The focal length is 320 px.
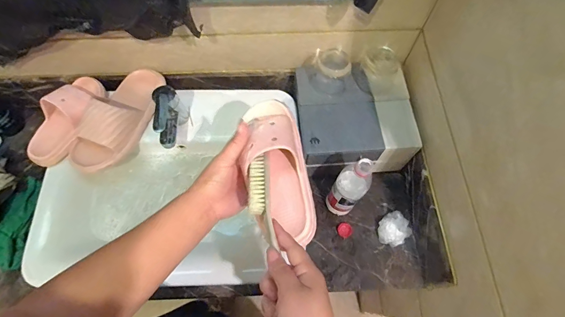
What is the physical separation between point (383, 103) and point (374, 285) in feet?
1.350

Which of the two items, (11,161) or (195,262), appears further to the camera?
(11,161)

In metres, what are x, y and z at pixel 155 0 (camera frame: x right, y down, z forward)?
(-0.213, -0.265, 0.540)

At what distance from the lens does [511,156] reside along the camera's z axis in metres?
0.460

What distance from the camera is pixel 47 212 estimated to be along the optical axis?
653 millimetres

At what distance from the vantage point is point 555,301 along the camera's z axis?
37.9 cm

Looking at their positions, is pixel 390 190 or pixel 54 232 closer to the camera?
pixel 54 232

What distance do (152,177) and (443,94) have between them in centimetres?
65.4

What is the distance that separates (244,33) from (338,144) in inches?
12.23

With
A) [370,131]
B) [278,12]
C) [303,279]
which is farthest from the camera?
[370,131]

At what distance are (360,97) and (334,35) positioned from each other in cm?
14.7

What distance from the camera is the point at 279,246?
1.214ft

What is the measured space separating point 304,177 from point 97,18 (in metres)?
0.480

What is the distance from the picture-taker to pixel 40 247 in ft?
2.060

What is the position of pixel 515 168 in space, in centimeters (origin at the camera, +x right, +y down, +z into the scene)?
(32.6, 1.4, 45.1)

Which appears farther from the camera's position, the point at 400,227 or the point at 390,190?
the point at 390,190

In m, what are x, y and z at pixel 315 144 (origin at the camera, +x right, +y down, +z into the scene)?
(0.069, -0.029, 0.677)

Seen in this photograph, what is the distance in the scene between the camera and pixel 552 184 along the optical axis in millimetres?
384

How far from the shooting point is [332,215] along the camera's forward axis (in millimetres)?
746

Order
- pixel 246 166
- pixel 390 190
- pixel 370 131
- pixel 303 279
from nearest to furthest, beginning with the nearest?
pixel 303 279, pixel 246 166, pixel 370 131, pixel 390 190

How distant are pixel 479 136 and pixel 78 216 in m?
0.799

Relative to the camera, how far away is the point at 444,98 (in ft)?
2.078

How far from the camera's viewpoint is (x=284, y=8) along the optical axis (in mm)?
627
